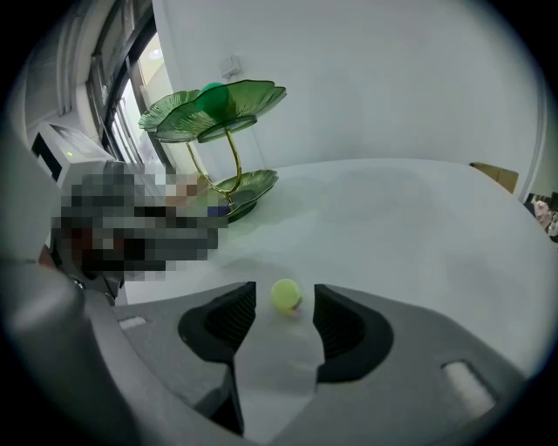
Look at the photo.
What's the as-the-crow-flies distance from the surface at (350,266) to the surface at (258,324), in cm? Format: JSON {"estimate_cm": 10.7}
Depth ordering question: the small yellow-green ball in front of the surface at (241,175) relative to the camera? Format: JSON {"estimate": true}
